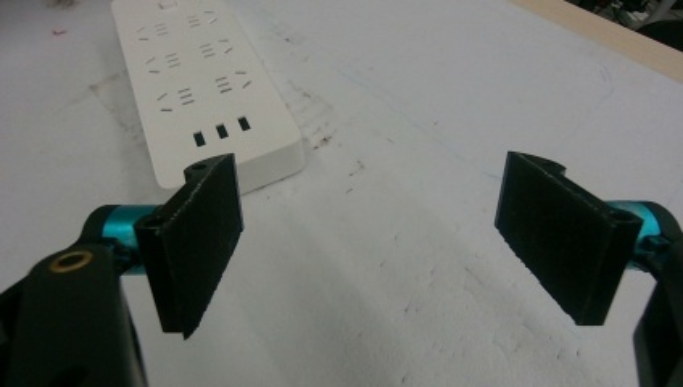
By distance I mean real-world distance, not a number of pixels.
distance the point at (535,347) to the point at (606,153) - 0.154 metres
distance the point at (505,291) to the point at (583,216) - 0.128 metres
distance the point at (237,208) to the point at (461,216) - 0.149 metres
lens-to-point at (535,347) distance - 0.175 metres
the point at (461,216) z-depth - 0.215 metres
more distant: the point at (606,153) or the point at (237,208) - the point at (606,153)
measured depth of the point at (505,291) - 0.190 metres
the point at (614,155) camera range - 0.243 metres
